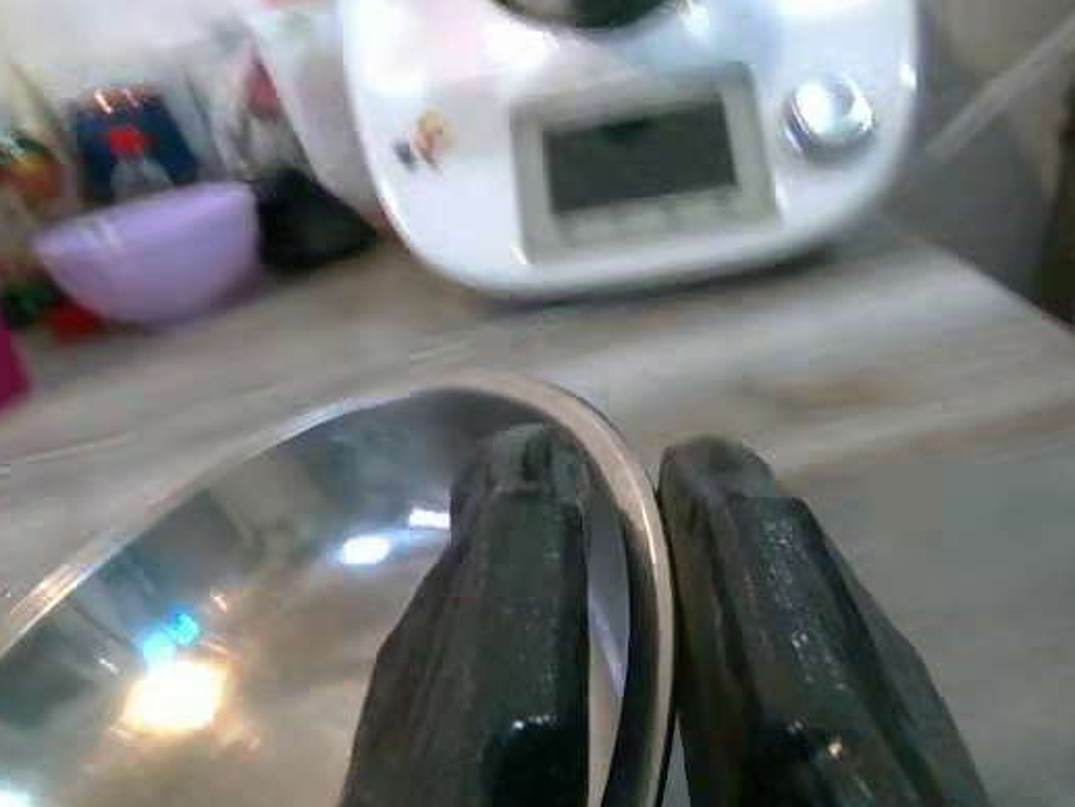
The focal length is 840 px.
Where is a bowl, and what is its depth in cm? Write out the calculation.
Position in the image: (123, 269)
Opposite edges: (64, 287), (256, 232)
Size in pixels = sqrt((256 - 64)^2 + (287 - 232)^2) = 200 px
True size ≈ 11.4 cm
Distance from the camera = focal length * true size / size in pixels = 840 * 11.4 / 200 = 47.9 cm
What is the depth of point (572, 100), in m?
0.394
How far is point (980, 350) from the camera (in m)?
0.293
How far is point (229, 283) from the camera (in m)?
0.518
